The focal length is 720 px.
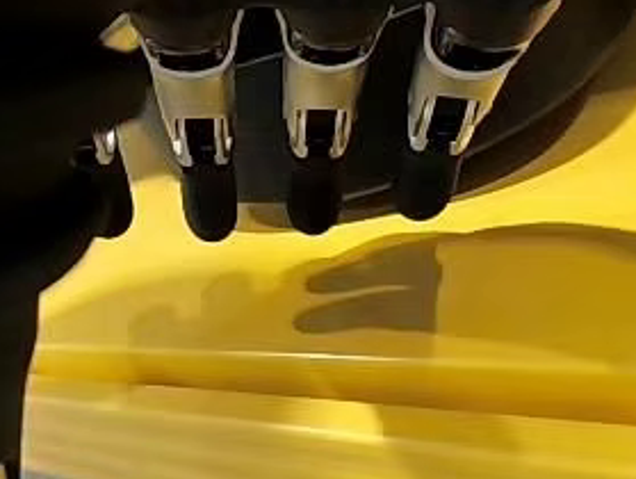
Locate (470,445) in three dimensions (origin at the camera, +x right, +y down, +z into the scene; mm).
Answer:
(26, 35, 121)

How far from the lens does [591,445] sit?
0.112 m

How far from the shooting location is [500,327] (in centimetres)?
14.9

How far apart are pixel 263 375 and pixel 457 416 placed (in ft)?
0.188

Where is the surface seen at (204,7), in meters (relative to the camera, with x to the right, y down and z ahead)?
(-0.013, -0.026, 0.087)

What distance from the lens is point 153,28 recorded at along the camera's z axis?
121 millimetres

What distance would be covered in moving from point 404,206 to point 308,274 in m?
0.042

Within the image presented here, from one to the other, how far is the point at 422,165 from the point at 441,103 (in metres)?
0.019

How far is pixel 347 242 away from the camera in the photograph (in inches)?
8.19

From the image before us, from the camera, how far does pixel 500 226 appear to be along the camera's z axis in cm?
18.3

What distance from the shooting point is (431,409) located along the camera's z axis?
0.135 meters

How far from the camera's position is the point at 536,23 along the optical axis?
10.8 cm

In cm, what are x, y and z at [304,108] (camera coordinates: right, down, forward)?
(-0.3, -2.7, 15.6)

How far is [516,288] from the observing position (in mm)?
159

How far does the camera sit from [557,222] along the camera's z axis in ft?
0.575

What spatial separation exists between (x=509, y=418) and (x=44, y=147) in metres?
0.094
